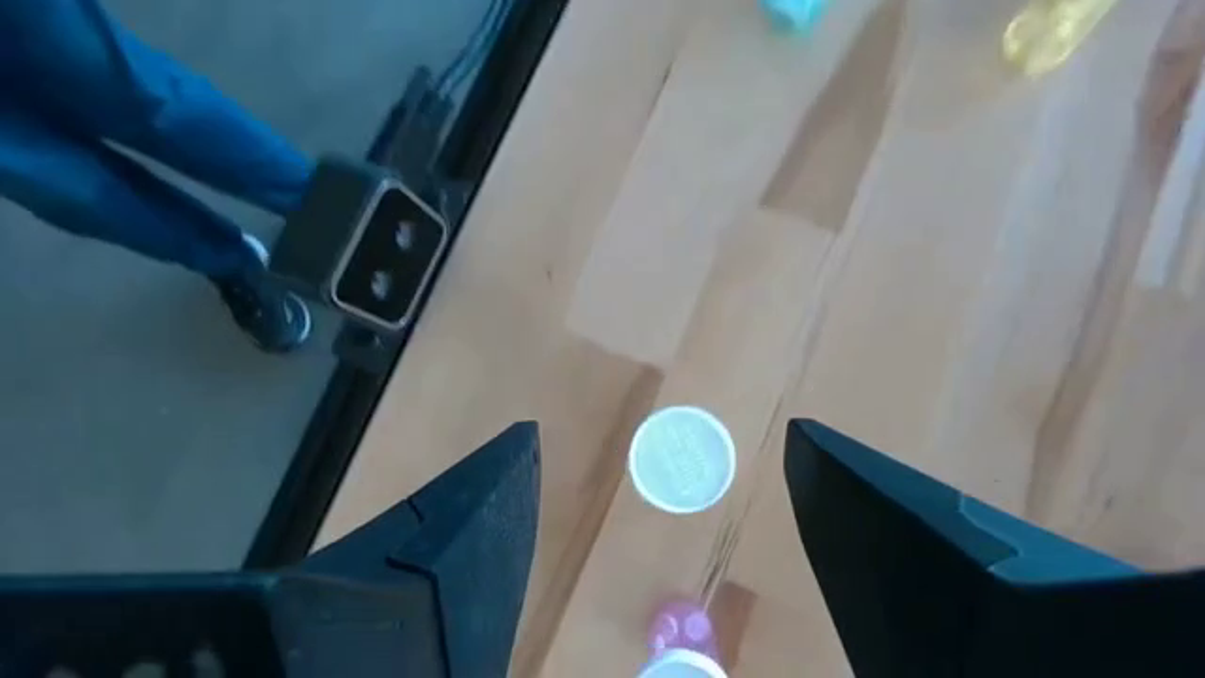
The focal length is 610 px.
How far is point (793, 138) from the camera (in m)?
0.226
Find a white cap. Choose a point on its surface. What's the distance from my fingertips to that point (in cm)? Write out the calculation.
Where the fingertips would meet: pixel (674, 445), depth: about 10.9 cm
White cap: pixel (684, 451), depth: about 15.3 cm
Forward = object depth - fingertip depth = 15.3 - 10.9 = 4.4 cm
Right of the fingertips: about 0.7 cm
Down from the fingertips: about 0.9 cm
Distance = sqrt(forward^2 + right^2 + down^2) = sqrt(4.4^2 + 0.7^2 + 0.9^2) = 4.5 cm
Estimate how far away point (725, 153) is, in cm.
22.8
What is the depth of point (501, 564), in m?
0.078
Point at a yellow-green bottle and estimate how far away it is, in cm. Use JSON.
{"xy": [1036, 40], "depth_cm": 22.0}
